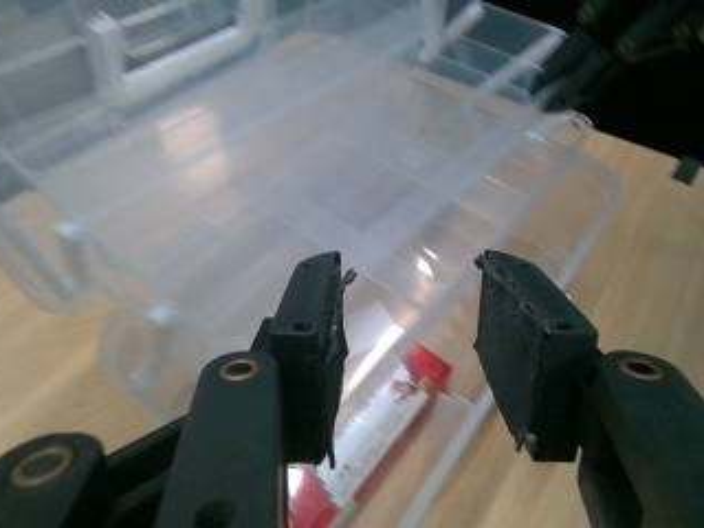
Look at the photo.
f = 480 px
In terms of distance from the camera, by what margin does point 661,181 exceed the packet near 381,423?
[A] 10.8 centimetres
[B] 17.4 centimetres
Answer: B
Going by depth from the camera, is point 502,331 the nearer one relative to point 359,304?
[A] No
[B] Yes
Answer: B
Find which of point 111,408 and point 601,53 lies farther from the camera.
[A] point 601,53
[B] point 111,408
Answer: B
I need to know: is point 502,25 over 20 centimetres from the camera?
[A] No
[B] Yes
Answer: B
